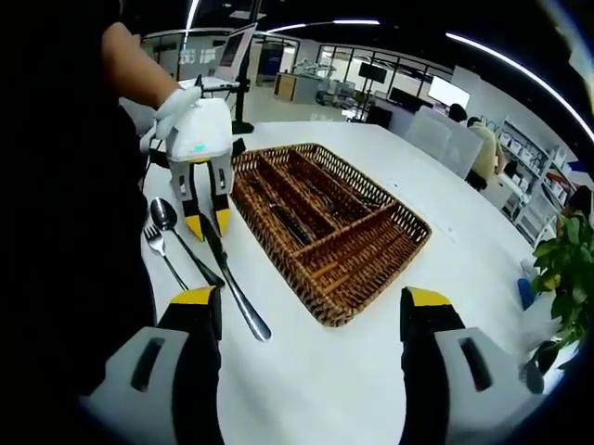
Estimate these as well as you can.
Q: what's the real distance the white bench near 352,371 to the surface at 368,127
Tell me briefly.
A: About 1079 mm, straight-line.
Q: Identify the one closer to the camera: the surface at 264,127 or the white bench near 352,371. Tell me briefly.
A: The white bench near 352,371 is the nearer one.
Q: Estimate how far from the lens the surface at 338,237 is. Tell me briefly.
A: Looks like 270 mm.
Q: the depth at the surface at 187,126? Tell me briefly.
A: The depth is 150 mm.
